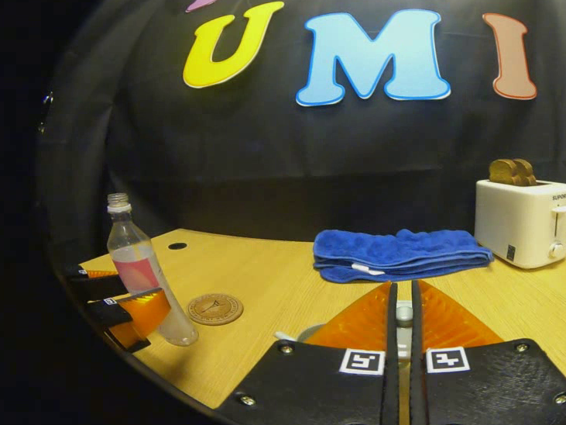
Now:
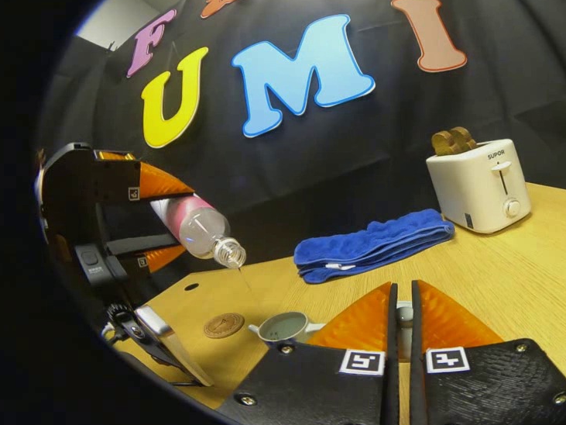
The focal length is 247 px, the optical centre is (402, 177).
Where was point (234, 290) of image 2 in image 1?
[231, 265]
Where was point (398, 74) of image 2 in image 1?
[471, 88]
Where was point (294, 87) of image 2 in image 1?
[366, 68]
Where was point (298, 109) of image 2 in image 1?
[364, 92]
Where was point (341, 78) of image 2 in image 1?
[417, 75]
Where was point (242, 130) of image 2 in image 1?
[295, 96]
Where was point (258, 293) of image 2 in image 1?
[263, 277]
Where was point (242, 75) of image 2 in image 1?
[313, 40]
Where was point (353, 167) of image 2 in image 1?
[401, 168]
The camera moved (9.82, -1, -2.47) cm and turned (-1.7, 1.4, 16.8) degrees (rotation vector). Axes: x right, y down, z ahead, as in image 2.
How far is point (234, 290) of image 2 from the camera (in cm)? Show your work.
Same point in image 1: (231, 265)
Lens distortion: too large to triangulate
Depth ≈ 41.8 cm
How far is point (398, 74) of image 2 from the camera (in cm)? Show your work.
Same point in image 1: (471, 88)
Lens distortion: too large to triangulate
Depth ≈ 63.2 cm
